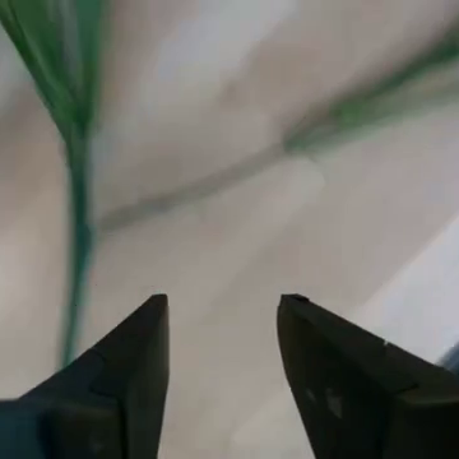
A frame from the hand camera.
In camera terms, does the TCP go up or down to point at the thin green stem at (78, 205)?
Up.
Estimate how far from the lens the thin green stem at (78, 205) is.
13.7 centimeters.
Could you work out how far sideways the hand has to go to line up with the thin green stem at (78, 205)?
Left 4.5 centimeters.
